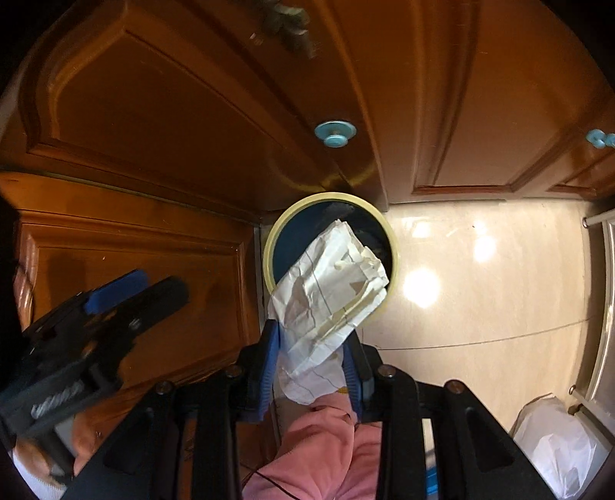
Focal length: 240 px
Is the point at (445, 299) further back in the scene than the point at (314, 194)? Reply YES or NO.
YES

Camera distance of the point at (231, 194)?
15.5 inches

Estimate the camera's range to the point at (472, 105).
5.9 inches

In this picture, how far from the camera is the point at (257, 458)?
20.7 inches

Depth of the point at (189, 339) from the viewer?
15.9 inches

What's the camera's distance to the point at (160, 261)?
14.0 inches

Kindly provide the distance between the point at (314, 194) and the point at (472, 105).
11.3 inches

